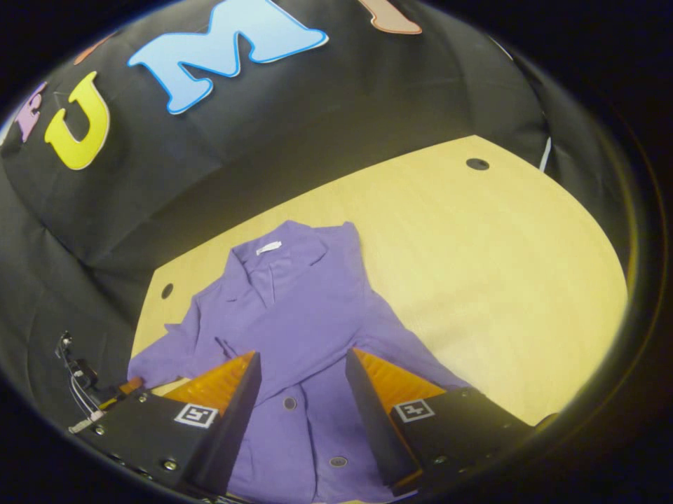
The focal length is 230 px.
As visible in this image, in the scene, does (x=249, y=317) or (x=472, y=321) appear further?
(x=249, y=317)

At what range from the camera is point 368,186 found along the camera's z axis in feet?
1.59

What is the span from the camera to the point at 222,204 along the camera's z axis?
50.4 cm

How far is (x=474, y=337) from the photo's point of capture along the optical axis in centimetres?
21.4

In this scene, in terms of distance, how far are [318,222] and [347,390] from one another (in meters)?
0.35

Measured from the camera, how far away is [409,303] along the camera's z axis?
0.919 ft

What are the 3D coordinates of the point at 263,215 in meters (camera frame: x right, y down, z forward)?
(-0.186, -0.108, 0.555)

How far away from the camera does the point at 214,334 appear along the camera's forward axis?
1.145ft

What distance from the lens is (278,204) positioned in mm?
557

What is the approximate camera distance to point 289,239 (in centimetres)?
42.8

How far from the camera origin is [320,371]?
24.5 centimetres

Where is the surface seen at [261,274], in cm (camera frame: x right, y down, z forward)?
(-14.2, 4.8, 41.1)

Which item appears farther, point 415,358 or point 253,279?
point 253,279

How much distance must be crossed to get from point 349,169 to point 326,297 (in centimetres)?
37.3

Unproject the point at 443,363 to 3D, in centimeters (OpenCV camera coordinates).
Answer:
(13.0, 14.2, 21.0)

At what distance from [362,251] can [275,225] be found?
0.24 m

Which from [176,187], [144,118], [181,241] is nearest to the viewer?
[144,118]

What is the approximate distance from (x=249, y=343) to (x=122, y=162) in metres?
0.56

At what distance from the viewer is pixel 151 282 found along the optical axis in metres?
0.59

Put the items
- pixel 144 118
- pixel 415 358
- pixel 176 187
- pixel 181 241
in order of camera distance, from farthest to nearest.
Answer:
1. pixel 181 241
2. pixel 176 187
3. pixel 144 118
4. pixel 415 358

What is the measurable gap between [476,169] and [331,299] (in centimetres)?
44.5

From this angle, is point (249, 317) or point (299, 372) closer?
point (299, 372)

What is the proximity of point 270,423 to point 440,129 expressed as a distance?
2.535ft
